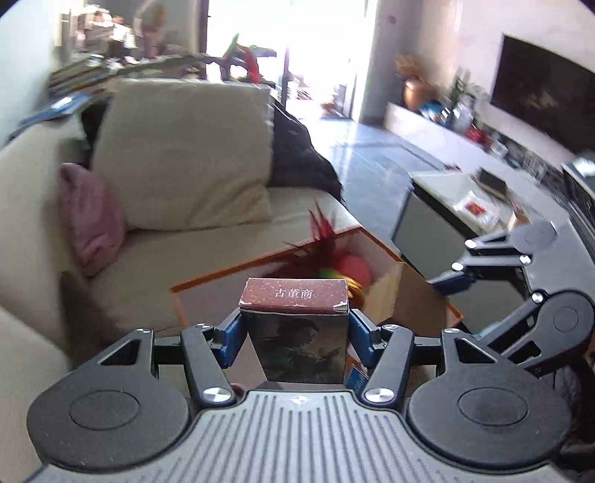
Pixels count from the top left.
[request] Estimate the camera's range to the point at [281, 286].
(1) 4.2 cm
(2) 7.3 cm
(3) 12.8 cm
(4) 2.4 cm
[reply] 3
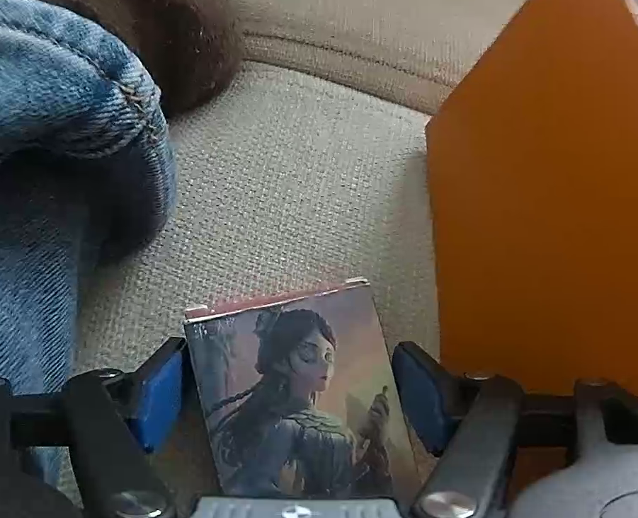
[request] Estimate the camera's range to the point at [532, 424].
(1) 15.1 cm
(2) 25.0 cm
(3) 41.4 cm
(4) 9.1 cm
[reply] 4
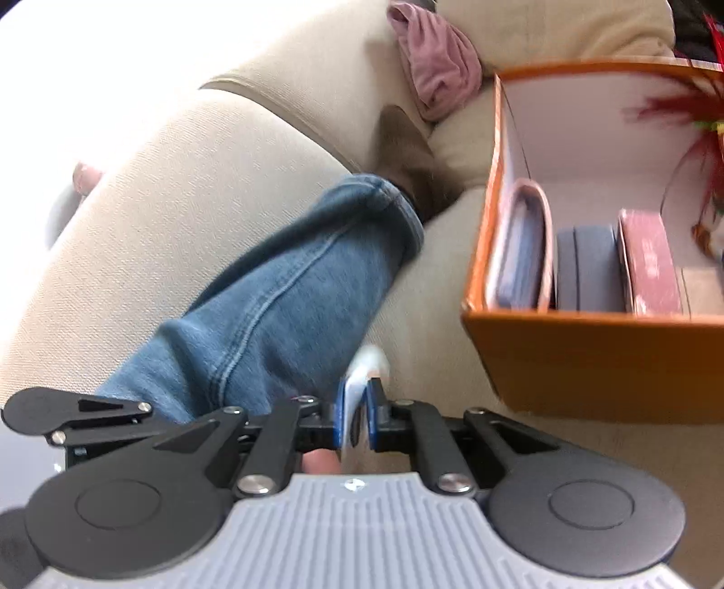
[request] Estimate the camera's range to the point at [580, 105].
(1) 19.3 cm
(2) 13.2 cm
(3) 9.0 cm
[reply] 1
